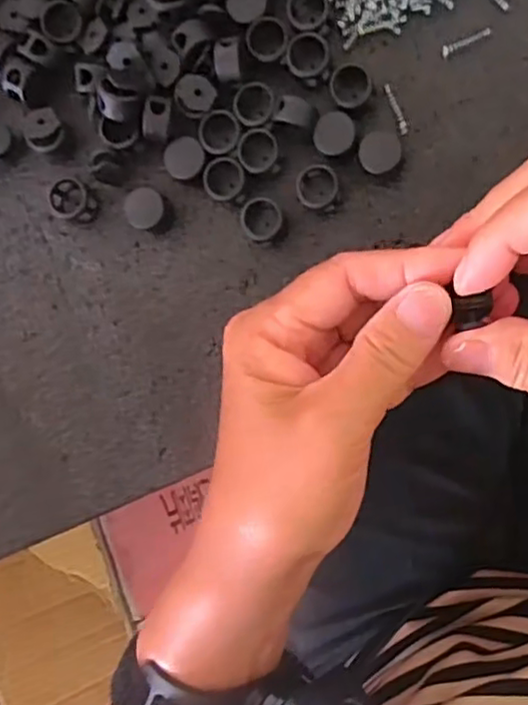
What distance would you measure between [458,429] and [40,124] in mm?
261

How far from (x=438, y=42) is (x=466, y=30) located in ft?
0.038

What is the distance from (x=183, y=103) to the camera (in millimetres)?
284

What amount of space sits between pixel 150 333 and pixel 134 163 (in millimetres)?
71

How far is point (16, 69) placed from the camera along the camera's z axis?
0.301m

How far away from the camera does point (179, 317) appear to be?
0.288m

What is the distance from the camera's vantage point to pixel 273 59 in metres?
0.278

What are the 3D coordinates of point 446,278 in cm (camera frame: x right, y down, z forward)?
(5.9, -2.3, 20.7)

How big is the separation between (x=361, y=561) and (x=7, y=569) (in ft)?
0.913

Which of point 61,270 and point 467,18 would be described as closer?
point 467,18

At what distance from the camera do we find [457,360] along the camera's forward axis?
0.209m

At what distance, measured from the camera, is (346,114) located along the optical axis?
270mm

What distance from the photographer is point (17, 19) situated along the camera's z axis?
311 millimetres

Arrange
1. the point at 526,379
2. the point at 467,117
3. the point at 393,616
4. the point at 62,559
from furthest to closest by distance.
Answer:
the point at 62,559 > the point at 393,616 > the point at 467,117 > the point at 526,379

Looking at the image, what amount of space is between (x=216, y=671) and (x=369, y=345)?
130mm

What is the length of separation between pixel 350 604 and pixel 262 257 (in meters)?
0.245

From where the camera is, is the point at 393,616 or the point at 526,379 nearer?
the point at 526,379

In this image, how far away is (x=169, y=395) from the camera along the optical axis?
0.938 ft

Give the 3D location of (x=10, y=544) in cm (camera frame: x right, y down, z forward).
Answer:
(-10.7, 8.4, 29.1)

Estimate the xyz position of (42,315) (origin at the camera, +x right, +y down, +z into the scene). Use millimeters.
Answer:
(-94, -13, 308)

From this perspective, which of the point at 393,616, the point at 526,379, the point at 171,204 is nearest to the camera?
the point at 526,379

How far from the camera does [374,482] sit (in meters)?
0.399

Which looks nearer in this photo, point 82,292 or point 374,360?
point 374,360
